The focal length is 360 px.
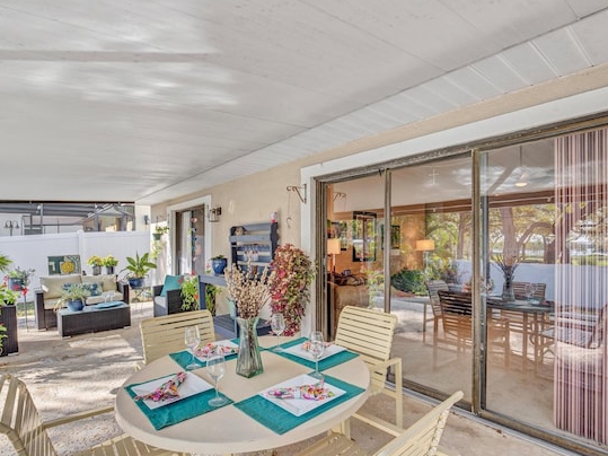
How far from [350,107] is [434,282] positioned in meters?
2.07

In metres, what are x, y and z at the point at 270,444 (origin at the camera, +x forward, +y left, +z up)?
(1.35, 0.13, -0.81)

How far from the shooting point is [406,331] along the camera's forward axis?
4.02m

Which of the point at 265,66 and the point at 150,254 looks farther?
the point at 150,254

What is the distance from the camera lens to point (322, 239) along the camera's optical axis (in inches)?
172

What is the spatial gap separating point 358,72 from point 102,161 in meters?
4.01

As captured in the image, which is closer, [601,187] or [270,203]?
[601,187]

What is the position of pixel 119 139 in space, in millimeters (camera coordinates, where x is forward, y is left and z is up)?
(3765, 1917, 919)

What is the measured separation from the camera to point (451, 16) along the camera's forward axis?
5.46 ft

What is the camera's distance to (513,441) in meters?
2.48

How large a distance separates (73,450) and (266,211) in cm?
346

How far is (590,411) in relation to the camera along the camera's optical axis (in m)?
2.31

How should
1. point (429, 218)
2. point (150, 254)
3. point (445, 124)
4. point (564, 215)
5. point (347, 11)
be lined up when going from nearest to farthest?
point (347, 11)
point (564, 215)
point (445, 124)
point (429, 218)
point (150, 254)

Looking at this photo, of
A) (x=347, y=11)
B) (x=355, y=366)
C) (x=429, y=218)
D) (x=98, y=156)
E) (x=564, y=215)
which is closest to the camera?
(x=347, y=11)

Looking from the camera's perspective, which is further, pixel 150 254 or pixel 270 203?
pixel 150 254

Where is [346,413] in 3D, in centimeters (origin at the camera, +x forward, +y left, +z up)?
(156, -19, -81)

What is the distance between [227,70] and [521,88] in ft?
6.59

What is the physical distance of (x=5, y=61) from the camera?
2.01 meters

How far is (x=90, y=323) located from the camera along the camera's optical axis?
19.1ft

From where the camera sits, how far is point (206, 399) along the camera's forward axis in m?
1.67

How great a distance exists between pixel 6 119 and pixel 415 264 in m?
3.96

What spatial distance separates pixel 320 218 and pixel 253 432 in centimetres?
316

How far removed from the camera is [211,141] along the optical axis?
12.7 feet
